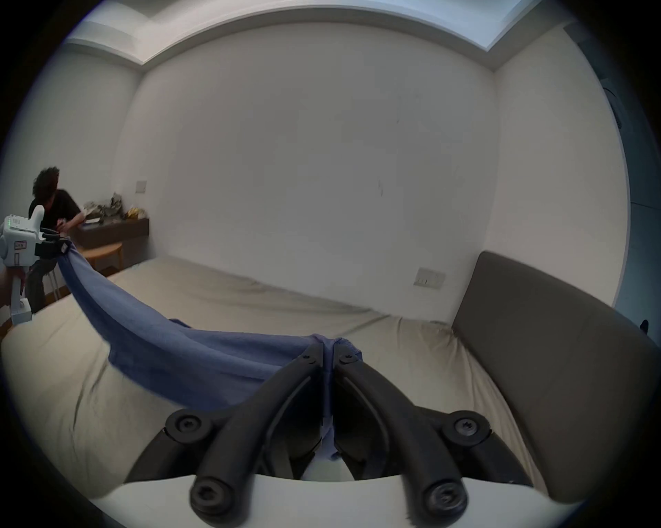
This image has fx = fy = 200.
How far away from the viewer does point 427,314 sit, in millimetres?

~1041 millimetres

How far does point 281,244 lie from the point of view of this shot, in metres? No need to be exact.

~1.02 metres

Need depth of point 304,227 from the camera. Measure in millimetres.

~981 millimetres

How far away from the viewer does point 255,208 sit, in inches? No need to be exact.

~38 inches

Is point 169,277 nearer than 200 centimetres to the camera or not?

Yes

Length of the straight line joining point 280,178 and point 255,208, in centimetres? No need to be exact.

~21 centimetres

